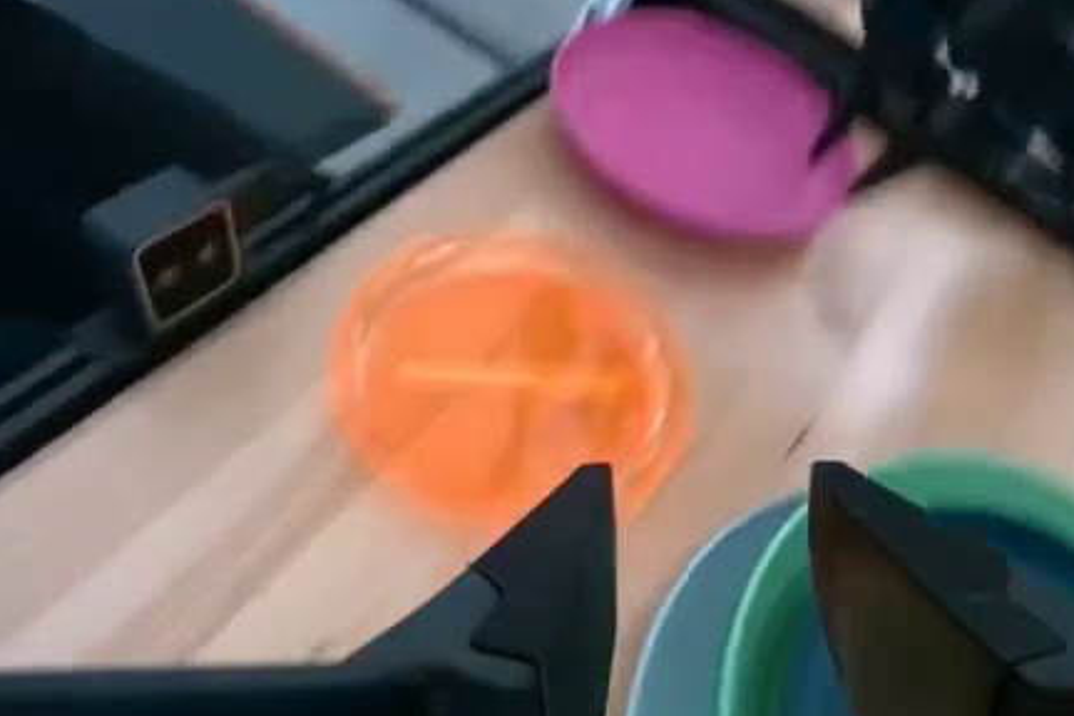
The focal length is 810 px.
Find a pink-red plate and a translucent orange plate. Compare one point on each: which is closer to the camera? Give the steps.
Pink-red plate: pixel (692, 113), depth ≈ 51.0 cm
Translucent orange plate: pixel (505, 361), depth ≈ 36.0 cm
Compare the depths: 36.0 < 51.0
Closer to the camera: translucent orange plate
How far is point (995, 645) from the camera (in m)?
0.061
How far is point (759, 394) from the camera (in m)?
0.399
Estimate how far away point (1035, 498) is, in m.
0.368
